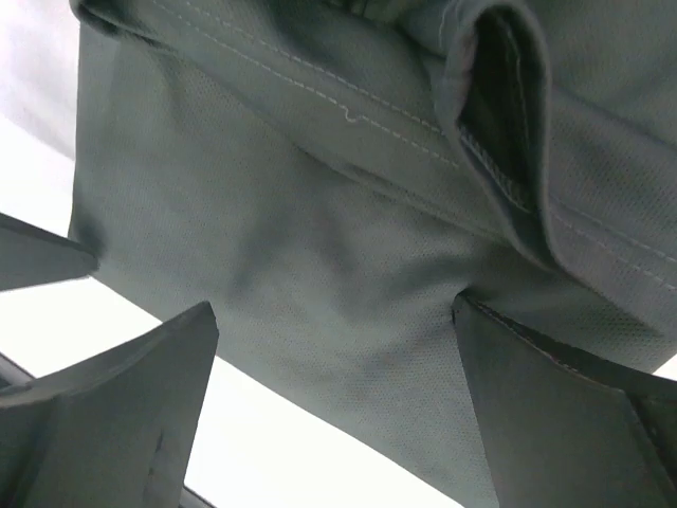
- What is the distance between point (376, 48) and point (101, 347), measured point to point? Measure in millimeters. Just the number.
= 219
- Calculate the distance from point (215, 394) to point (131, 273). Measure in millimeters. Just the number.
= 79
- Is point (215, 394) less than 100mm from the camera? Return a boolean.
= false
